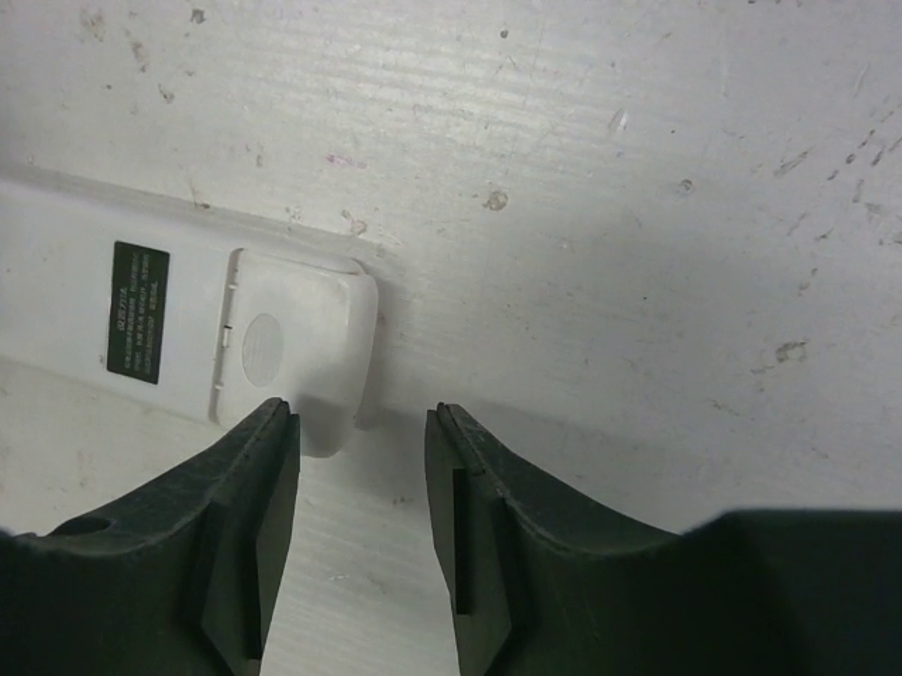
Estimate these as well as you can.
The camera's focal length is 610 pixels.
How far does the dark label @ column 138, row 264 sit to either side of the jaws?
left by 59 mm
From the tips of the fingers, how far forward along the approach axis is the dark label?
roughly 37 mm
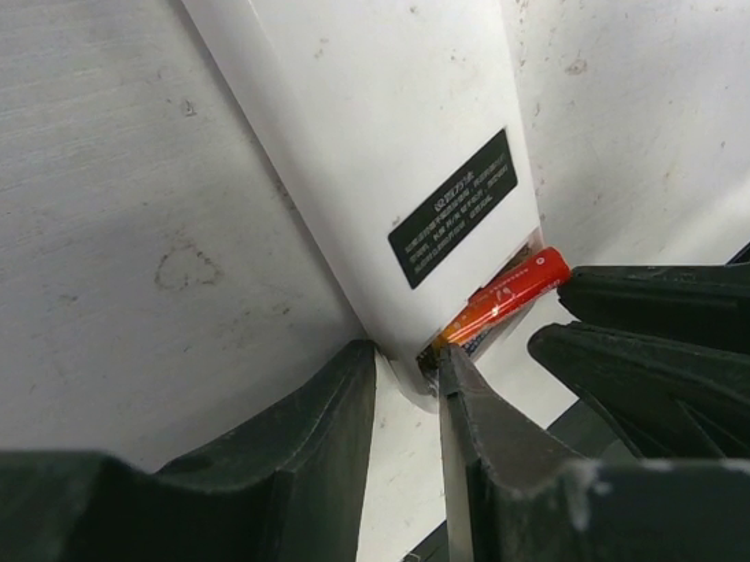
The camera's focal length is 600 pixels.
How far does the small black sticker sit to either side of the jaws?
right by 13 mm
From the tips of the fingers, how far forward along the approach axis is the small black sticker?
roughly 13 mm
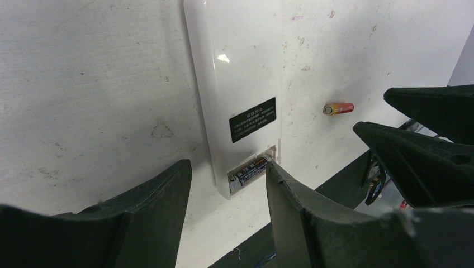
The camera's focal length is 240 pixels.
How far does the small black sticker sit to either side of the jaws?
right by 11 mm
From the tips of the fingers, how far forward along the approach axis is the battery @ column 333, row 109?
roughly 87 mm
